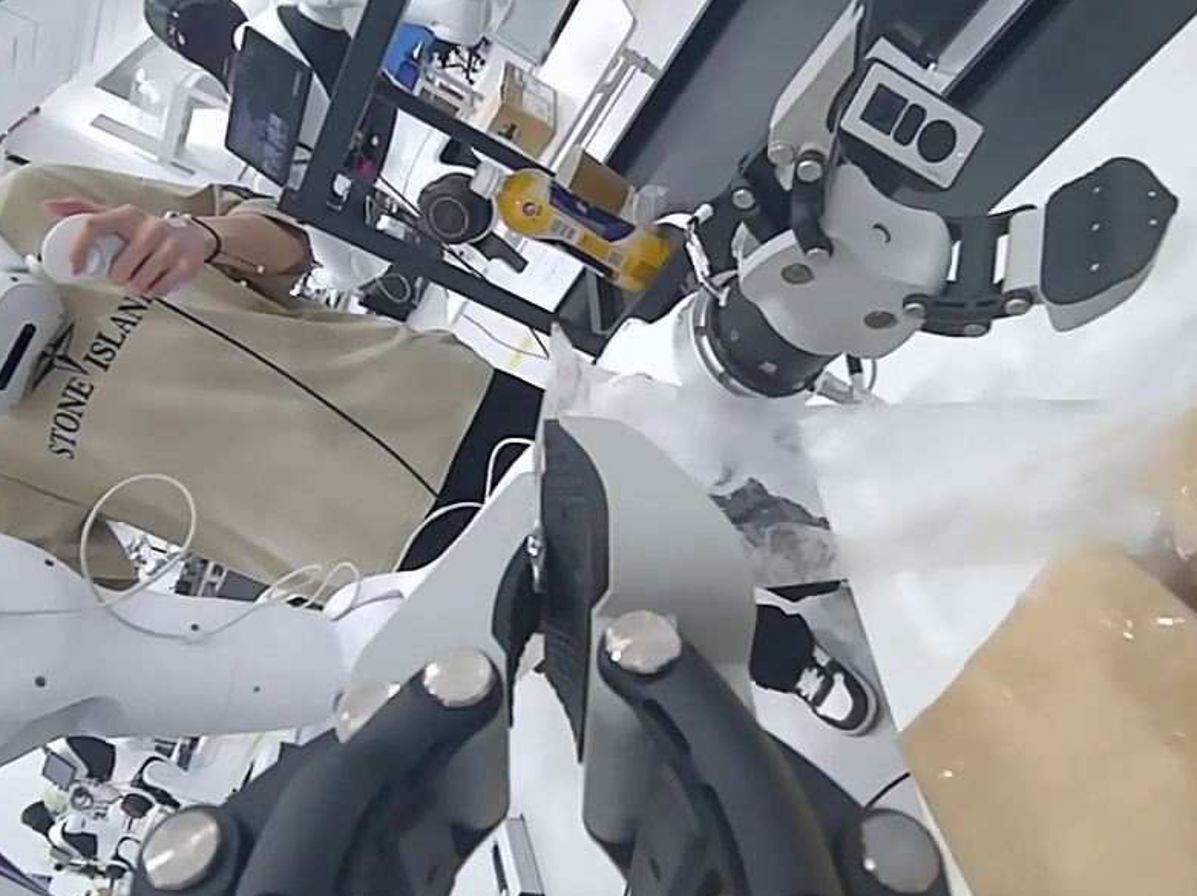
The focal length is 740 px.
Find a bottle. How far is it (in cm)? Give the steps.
Pixel: (531, 202)
Edges: (502, 187), (659, 270)
Apparent size = √((659 − 502)² + (270 − 187)²) = 178 px
True size ≈ 16.8 cm
Distance = focal length × true size ÷ apparent size = 740 × 16.8 ÷ 178 = 69.8 cm
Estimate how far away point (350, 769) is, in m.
0.072
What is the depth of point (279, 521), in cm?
76.8
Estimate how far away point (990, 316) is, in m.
0.268
